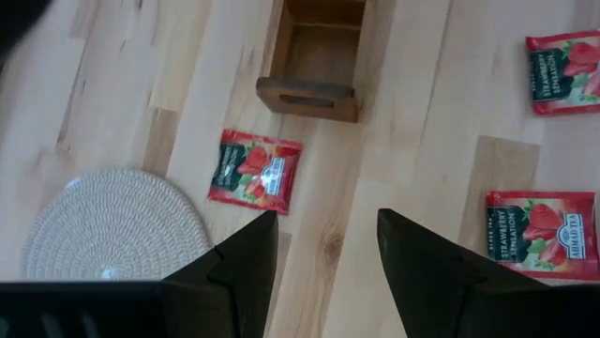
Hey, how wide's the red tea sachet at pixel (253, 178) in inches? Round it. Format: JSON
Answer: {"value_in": 3}
